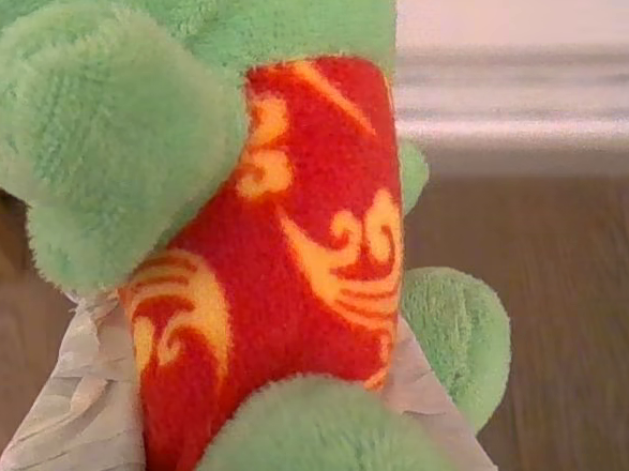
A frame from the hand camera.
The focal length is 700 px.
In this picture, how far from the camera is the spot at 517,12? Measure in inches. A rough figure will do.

34 inches

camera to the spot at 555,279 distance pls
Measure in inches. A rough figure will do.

33 inches

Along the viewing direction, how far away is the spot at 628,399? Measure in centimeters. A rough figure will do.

79 centimeters

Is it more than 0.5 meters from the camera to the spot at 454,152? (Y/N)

Y

